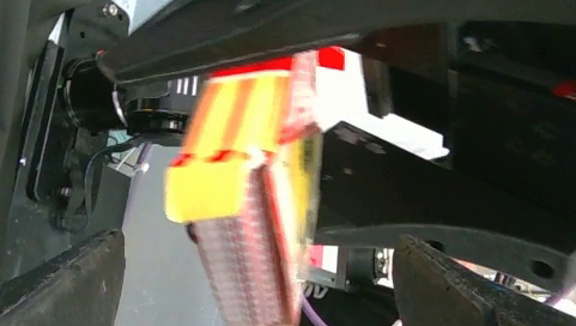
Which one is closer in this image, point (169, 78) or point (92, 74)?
point (169, 78)

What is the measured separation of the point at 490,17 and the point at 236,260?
0.07 metres

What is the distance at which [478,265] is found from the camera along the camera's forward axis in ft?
0.59

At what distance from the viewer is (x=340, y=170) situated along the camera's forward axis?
0.584ft

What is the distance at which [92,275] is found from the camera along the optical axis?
118 mm

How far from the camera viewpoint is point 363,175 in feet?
0.57

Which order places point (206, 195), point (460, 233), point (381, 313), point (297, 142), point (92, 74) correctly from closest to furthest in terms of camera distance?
point (206, 195) → point (297, 142) → point (460, 233) → point (92, 74) → point (381, 313)

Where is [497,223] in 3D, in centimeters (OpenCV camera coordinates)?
(6.2, 1.8, 15.6)

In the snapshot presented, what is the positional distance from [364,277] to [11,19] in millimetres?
863

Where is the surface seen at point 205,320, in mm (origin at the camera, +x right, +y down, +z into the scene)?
(-103, 197, 637)

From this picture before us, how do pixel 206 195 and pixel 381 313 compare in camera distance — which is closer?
pixel 206 195

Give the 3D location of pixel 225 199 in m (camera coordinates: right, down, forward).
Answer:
(-0.011, 0.007, 0.093)

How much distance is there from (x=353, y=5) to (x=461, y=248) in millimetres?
88

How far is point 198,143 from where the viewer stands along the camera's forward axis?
0.10 meters

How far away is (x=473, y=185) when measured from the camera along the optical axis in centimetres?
16.5

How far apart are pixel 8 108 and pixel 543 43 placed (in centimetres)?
36.4

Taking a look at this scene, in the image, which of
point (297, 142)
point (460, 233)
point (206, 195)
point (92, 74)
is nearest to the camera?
point (206, 195)

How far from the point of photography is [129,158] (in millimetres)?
509

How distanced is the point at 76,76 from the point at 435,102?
0.33m

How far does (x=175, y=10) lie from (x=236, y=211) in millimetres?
70

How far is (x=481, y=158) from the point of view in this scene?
6.39 inches

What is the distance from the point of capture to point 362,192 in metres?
0.17

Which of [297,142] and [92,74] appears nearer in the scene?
[297,142]
